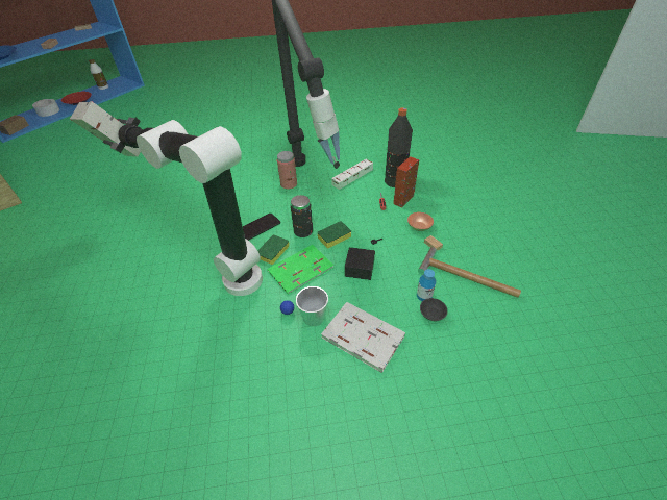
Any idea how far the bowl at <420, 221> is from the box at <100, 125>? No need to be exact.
1.1 m
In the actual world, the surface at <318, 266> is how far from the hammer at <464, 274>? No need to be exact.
0.5 m
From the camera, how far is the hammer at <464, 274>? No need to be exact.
1.2 m
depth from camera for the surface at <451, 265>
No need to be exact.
1.3 m
